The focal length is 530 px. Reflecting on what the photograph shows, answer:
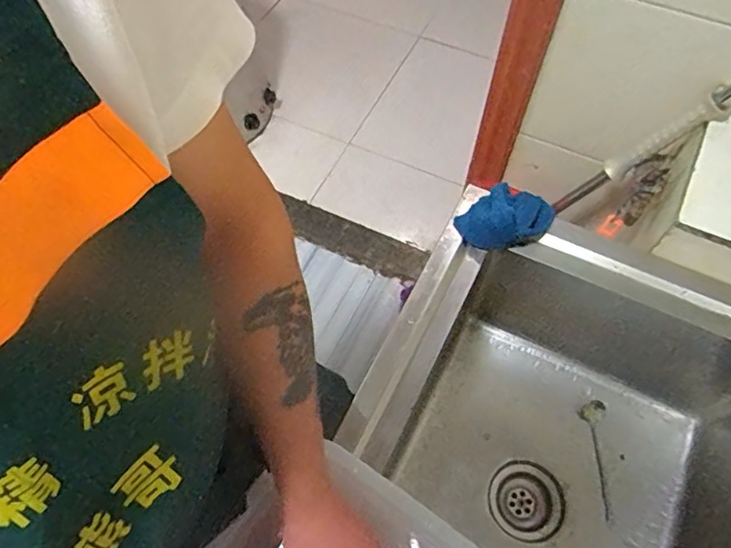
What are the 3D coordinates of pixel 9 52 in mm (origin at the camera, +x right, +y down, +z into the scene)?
(-122, -76, 181)

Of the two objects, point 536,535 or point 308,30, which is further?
point 308,30

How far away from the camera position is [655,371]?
819mm

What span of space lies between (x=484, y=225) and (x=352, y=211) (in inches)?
38.08

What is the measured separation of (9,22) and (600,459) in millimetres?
911

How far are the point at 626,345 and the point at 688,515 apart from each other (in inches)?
10.57

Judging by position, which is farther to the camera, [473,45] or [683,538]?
[473,45]

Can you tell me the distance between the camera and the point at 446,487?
828 mm

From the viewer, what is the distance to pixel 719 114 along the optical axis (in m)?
0.74

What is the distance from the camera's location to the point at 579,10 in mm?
822

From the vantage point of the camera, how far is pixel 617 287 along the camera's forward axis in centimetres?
72.3

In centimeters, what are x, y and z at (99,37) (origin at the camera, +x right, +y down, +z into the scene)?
(-10.6, -9.5, 21.2)

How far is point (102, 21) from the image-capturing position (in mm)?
210

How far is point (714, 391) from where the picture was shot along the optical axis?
780 millimetres

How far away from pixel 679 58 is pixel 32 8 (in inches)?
33.77

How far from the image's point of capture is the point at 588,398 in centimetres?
88.0

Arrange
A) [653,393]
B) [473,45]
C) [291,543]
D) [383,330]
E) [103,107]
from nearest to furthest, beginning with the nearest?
[103,107]
[291,543]
[653,393]
[383,330]
[473,45]

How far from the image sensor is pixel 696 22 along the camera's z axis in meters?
0.73

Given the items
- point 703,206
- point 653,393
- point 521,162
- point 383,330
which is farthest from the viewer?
point 383,330

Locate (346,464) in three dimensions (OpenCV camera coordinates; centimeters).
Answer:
(-1.9, 18.8, 52.6)

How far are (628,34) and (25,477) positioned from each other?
35.71 inches

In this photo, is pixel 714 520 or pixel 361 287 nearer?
pixel 714 520

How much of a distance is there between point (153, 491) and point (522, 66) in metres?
0.85
